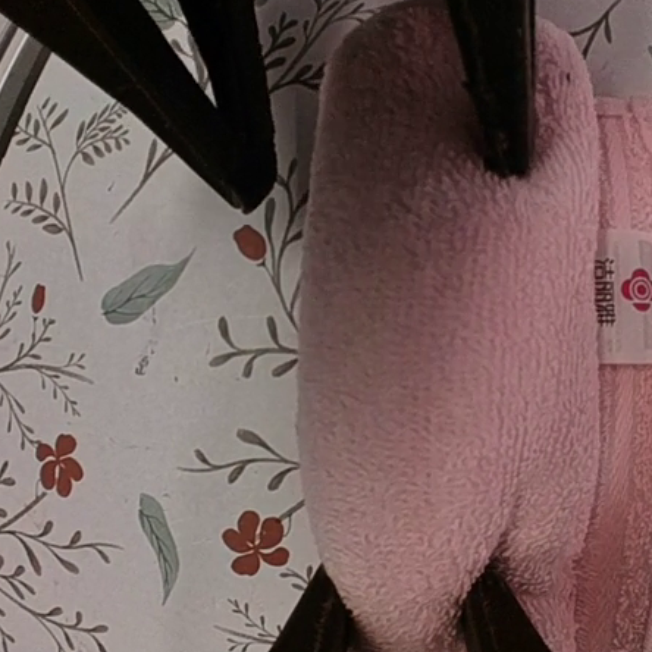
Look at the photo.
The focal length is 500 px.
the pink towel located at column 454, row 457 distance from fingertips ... 3.8cm
